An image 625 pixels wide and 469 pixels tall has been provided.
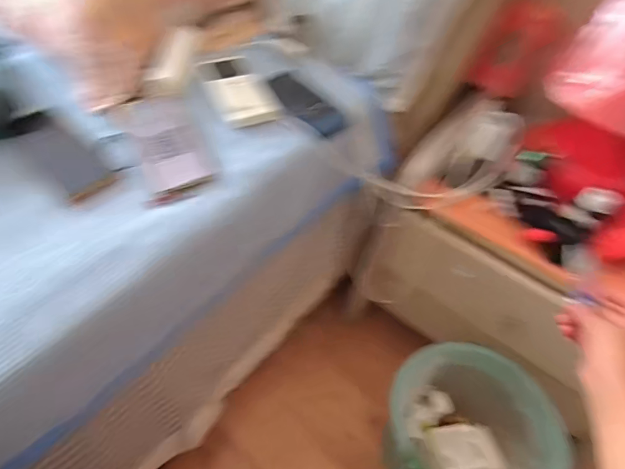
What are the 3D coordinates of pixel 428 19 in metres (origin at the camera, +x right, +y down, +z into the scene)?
(0.173, -0.323, 0.649)

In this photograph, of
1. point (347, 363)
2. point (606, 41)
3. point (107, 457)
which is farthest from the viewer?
point (347, 363)

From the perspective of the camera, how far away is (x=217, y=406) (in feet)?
2.263

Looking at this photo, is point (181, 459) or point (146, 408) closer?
point (146, 408)

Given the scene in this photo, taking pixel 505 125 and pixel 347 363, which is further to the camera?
pixel 347 363

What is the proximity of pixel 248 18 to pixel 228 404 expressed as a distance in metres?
0.697

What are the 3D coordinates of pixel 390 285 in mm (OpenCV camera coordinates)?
(138, 91, 777)

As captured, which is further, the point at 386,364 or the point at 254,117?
the point at 386,364

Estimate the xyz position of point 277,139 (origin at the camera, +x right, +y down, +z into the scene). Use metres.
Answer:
(-0.050, -0.132, 0.587)

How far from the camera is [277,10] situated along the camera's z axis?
2.345ft

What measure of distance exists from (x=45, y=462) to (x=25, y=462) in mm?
27

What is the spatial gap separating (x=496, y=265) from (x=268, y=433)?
0.509 m

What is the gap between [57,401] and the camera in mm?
442

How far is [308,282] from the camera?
779 millimetres

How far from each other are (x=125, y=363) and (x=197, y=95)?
0.374 meters

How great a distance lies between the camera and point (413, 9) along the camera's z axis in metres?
0.636

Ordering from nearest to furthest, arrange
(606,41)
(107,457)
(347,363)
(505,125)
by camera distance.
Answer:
(107,457)
(606,41)
(505,125)
(347,363)

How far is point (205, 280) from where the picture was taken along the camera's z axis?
1.891 ft

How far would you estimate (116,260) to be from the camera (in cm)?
48.4

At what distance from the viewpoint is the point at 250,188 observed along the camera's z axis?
57.3cm

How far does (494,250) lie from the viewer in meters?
0.647

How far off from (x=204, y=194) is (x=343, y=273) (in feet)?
1.231

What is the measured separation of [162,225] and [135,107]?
0.607ft
